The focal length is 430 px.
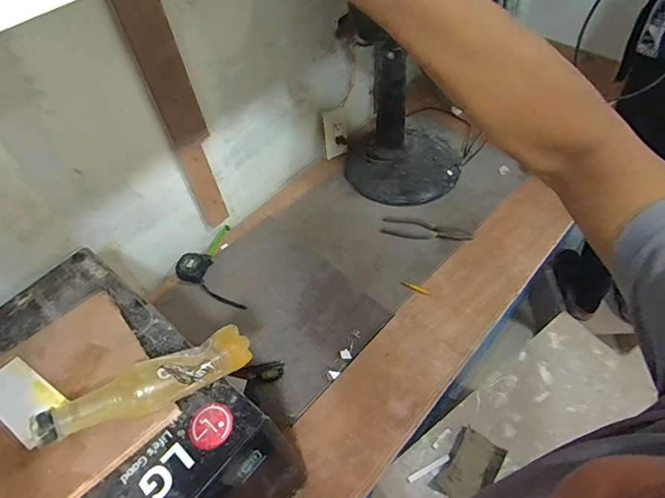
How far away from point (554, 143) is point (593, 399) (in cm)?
80.3

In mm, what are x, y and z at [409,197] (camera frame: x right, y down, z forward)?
(188, -126, 1049)

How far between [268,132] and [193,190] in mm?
222

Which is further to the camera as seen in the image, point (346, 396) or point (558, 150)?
point (346, 396)

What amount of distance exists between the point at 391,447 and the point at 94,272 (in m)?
0.55

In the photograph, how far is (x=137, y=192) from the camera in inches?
32.69

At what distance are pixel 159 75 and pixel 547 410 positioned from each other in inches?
38.93

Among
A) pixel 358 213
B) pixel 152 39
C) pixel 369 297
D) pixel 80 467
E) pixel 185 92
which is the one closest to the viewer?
pixel 80 467

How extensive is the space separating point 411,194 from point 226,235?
0.47m

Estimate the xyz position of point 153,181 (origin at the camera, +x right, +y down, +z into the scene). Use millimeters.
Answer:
(-350, -132, 845)

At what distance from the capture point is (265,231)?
3.365ft

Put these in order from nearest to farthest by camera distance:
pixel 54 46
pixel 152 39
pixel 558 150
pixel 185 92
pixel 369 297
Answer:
pixel 558 150
pixel 54 46
pixel 152 39
pixel 185 92
pixel 369 297

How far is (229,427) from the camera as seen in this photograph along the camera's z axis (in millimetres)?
467

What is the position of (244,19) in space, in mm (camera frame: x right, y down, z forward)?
(-158, -416, 778)

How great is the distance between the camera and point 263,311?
0.89 meters

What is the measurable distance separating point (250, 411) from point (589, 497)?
1.105 feet

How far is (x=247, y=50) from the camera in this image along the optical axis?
83.1 cm

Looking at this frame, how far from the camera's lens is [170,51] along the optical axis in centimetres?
69.7

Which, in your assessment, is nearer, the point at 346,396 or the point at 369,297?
the point at 346,396

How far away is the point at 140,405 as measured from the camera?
0.43m

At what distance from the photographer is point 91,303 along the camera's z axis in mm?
569

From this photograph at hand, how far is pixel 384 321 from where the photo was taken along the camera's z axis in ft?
2.87
